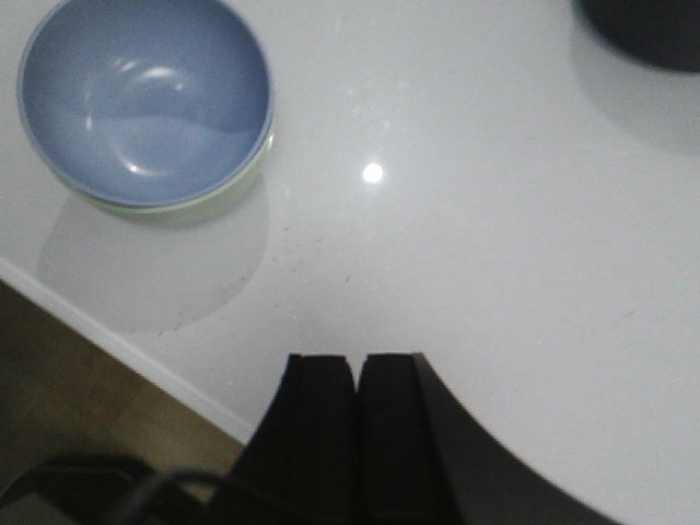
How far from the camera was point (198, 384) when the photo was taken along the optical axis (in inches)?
12.13

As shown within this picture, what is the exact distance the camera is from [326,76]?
408 millimetres

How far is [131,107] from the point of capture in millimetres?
346

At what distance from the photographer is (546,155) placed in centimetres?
38.4

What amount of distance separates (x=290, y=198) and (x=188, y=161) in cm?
6.9

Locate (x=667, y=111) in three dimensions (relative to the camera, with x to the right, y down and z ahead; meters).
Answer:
(0.239, -0.103, 0.405)

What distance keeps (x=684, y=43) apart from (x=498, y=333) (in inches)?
10.16

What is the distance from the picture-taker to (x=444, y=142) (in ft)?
1.266

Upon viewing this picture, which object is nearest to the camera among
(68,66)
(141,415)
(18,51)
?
(68,66)

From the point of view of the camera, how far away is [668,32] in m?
0.388

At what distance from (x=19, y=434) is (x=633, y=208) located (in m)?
1.076

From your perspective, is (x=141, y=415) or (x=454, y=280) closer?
(x=454, y=280)

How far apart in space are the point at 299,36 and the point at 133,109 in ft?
0.483

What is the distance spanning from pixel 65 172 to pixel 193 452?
0.823 metres

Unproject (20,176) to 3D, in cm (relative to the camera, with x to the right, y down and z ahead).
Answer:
(-21.8, -4.9, 36.3)

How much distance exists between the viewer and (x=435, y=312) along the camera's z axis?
332 mm

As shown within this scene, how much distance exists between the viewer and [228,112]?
35.3 centimetres

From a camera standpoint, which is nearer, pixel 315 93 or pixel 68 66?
pixel 68 66

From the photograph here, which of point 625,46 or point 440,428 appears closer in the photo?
point 440,428

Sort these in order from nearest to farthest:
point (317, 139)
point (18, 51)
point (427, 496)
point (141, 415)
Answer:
point (427, 496), point (317, 139), point (18, 51), point (141, 415)

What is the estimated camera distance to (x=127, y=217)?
29.6cm

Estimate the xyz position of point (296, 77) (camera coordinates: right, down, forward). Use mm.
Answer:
(-37, -130, 406)

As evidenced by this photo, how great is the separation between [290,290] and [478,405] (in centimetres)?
13.0
